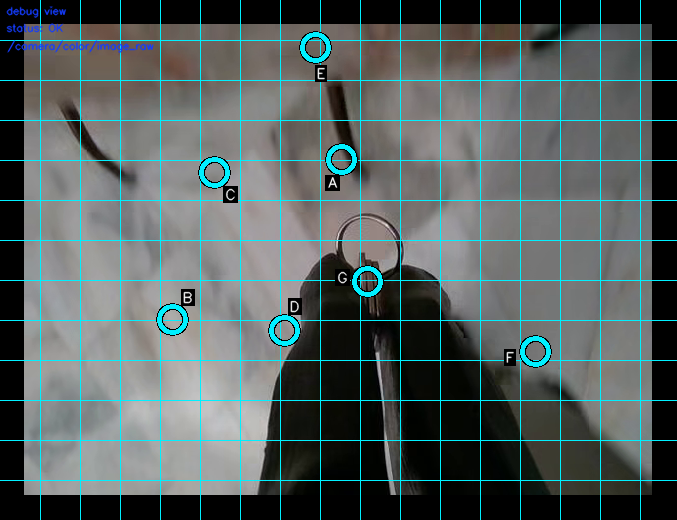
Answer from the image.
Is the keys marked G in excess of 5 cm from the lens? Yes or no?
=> Yes.
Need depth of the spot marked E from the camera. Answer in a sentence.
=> The range from the camera to the spot marked E is 36.7 cm.
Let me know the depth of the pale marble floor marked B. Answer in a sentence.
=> The range from the camera to the pale marble floor marked B is 78.2 cm.
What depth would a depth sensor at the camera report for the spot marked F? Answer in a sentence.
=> The distance from the camera to the spot marked F is 60.6 cm.
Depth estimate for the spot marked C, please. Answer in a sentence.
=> The z-distance from the camera to the spot marked C is 76.1 cm.
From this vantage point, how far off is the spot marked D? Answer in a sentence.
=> The distance between the camera and the spot marked D comes out to 71.3 cm.
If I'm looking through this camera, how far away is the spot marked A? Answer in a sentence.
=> The spot marked A sits 68.4 cm from the camera.
